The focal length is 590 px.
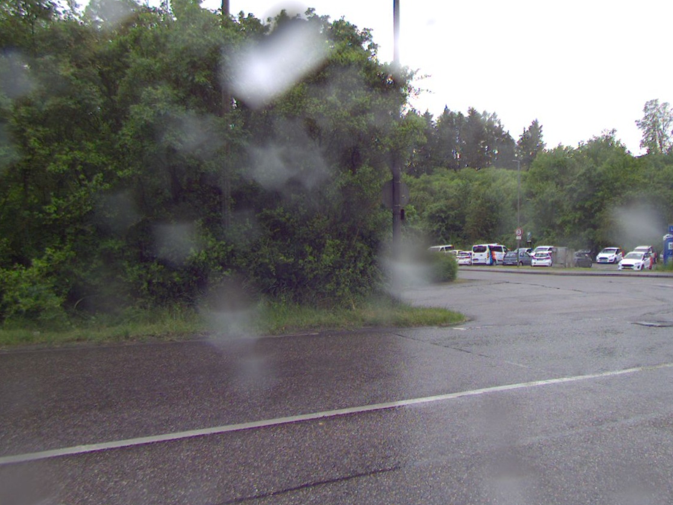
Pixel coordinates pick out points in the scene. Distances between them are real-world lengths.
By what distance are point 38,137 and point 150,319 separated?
388cm

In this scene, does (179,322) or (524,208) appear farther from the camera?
(524,208)

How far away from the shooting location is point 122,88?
1009cm

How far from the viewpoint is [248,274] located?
10.7 m

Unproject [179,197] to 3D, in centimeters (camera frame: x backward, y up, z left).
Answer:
(-1106, 99, 290)

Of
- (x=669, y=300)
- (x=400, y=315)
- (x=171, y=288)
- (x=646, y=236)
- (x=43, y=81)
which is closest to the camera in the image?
(x=43, y=81)

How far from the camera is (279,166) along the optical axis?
11.2 m

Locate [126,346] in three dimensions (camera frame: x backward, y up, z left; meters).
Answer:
(-9.26, -1.38, 3.25)

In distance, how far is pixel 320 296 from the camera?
11487mm

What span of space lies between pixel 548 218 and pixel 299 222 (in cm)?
6297

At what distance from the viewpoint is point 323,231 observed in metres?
13.0

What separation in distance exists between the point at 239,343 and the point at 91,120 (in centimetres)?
515

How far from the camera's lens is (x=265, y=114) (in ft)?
39.9

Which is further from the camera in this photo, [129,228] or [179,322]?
[129,228]

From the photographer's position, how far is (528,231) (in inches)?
2692

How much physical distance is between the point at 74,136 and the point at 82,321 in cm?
351

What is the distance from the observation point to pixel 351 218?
1175cm

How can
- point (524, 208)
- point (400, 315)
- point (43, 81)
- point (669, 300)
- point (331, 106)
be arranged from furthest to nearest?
point (524, 208), point (669, 300), point (400, 315), point (331, 106), point (43, 81)

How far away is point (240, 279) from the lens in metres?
10.6

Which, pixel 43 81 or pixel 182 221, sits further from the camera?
pixel 182 221

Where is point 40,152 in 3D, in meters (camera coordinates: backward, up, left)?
(-9.50, 1.52, 4.69)

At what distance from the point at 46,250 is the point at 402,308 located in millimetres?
6420

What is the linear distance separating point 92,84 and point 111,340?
3995 millimetres
